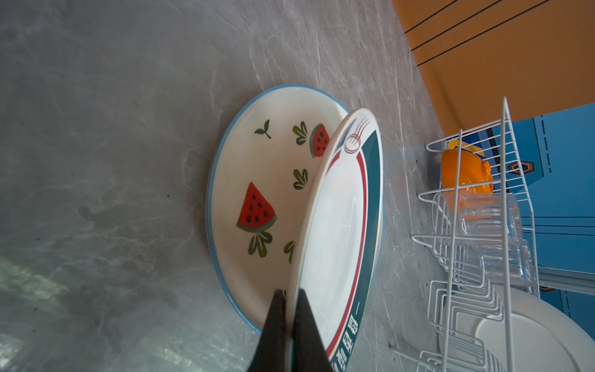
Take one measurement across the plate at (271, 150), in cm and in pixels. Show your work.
Physical size ≈ 16.1 cm
Edge pixels: (227, 296), (297, 85)
Size in the image = sqrt((297 - 227)^2 + (296 - 85)^2) = 222 px
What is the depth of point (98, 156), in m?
0.114
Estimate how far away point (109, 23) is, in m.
0.123
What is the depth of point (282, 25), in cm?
21.0
